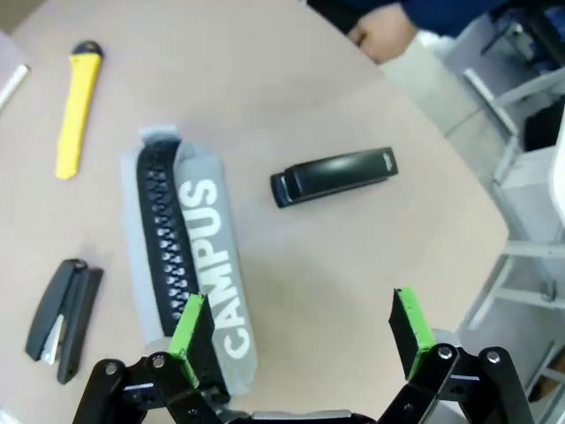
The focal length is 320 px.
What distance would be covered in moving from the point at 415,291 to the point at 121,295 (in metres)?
0.301

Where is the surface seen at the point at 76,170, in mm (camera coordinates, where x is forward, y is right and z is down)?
(259, -195, -46)

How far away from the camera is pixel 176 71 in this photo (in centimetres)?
28.6

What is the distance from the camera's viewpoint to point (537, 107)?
1.528 m

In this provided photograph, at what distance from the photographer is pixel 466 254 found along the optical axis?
0.347m

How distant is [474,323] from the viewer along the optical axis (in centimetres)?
136.9

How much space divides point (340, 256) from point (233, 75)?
0.209 m

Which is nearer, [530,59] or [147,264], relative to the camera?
[147,264]

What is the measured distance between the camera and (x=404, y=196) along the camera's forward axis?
1.083 ft

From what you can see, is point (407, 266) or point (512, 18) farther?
point (512, 18)

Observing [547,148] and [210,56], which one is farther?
[547,148]

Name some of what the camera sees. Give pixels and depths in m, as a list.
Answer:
- grey pouch (190,255): 0.201 m
- small stapler (335,177): 0.264 m

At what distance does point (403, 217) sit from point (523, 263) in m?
1.695

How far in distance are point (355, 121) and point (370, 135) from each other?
0.022m

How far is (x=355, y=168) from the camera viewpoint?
27.2 centimetres

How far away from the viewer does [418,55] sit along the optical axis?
52.56 inches

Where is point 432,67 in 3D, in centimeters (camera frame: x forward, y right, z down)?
(134.9, 73.5, -74.6)

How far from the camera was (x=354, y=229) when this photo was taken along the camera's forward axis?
31.5 centimetres
